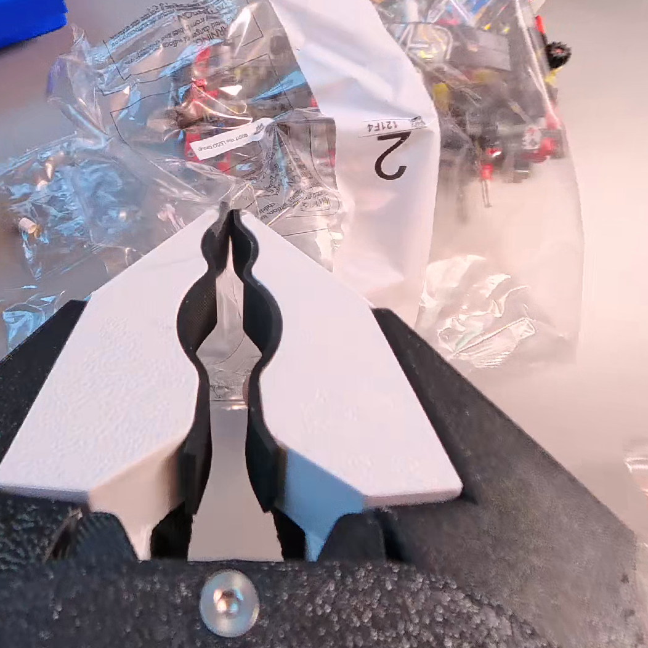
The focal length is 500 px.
Measured from the camera, is pixel column 494, row 454 farther than pixel column 333, row 597? True or false?
Answer:
true
Which is farther away in this picture, pixel column 369, row 269 or pixel column 325, row 346?
Answer:
pixel column 369, row 269
Find the distance between pixel column 109, row 188 and the camera.
Answer:
0.15 metres
Give me the range from the camera to pixel column 611, row 261.
Answer:
0.31 metres
How far does pixel column 231, row 495 lie from the point of view of this shot?
Answer:
0.26 metres
Compute the norm of the vector from pixel column 369, row 269 to pixel column 494, row 454.
Answer:
0.12 metres
From pixel column 109, row 188, how far is pixel column 611, row 261?
Answer:
0.27 metres
